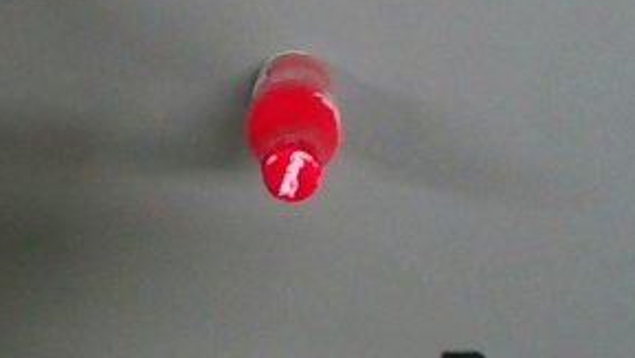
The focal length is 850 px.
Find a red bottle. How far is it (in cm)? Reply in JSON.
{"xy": [293, 132], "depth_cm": 41.4}
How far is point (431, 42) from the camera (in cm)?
56.5
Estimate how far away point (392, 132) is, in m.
0.578
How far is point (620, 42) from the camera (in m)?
0.558
